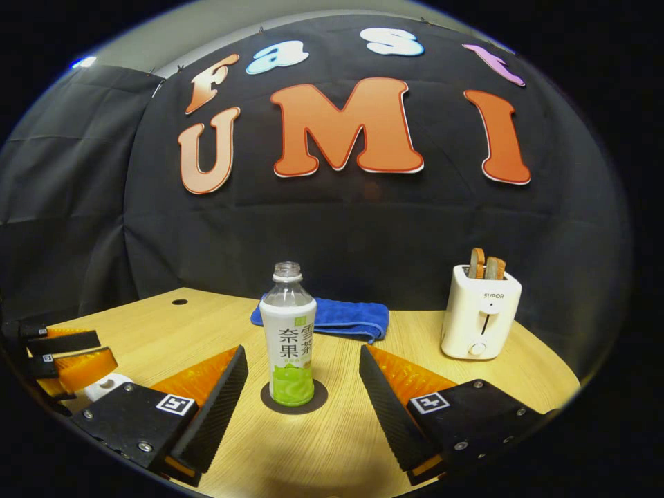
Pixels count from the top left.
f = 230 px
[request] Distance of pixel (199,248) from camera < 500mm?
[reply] no
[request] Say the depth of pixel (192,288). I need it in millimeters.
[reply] 677
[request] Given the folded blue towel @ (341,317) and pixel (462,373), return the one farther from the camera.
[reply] folded blue towel @ (341,317)
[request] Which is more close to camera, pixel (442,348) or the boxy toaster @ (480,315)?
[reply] boxy toaster @ (480,315)
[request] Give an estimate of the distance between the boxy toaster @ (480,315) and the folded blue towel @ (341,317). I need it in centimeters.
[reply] 27.9
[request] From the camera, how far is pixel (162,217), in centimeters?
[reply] 66.4
